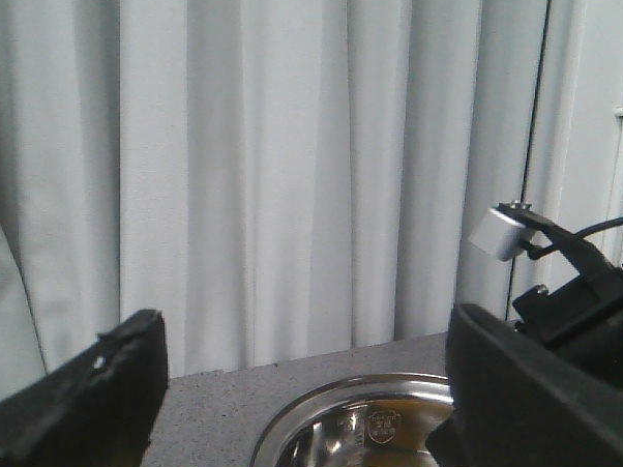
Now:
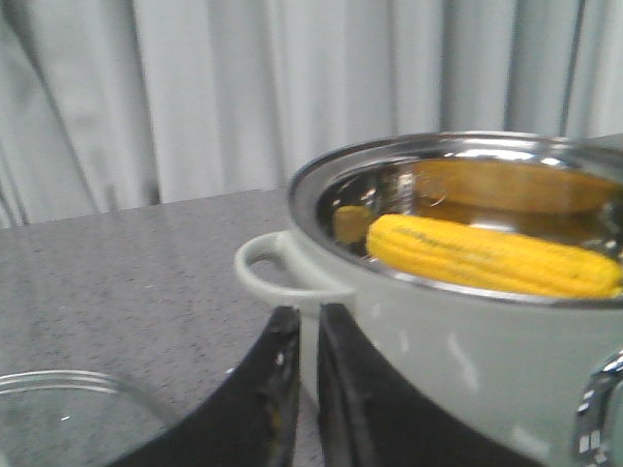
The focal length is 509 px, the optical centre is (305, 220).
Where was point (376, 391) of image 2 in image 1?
on the gripper
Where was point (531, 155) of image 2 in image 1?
hidden
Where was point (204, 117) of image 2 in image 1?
[173, 306]
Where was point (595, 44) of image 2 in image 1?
hidden
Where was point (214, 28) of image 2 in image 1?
[191, 230]
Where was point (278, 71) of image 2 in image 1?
[247, 262]
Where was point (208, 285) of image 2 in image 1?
out of view
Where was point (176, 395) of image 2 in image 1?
out of view
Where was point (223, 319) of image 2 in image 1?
out of view
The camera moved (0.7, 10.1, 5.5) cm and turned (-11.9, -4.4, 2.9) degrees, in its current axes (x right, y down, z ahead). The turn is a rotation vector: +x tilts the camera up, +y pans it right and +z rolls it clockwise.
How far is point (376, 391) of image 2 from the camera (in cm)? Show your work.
In image 1: it moves with the camera, so can't triangulate
Estimated depth: about 7.9 cm
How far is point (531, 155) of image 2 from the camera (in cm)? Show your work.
In image 1: hidden, so can't triangulate
Estimated depth: about 36.9 cm
